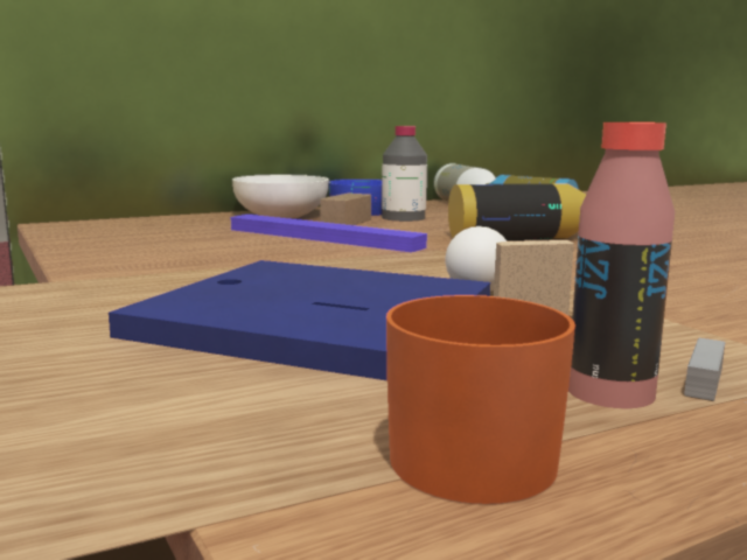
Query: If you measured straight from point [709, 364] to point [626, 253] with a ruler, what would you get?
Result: Roughly 3.4 in
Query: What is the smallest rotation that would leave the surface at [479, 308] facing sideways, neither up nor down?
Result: Roughly 1 deg
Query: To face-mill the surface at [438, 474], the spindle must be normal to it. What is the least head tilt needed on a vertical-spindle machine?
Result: Roughly 87 deg
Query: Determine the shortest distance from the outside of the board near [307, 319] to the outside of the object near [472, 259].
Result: Roughly 0.3 in
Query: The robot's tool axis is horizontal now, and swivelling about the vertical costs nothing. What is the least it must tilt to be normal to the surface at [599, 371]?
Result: Roughly 0 deg
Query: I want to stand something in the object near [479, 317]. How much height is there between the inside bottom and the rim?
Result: Roughly 2.5 in
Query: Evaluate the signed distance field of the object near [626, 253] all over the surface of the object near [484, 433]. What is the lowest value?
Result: Roughly 2.3 in
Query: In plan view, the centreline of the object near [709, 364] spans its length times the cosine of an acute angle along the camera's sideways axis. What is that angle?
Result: Roughly 61 deg
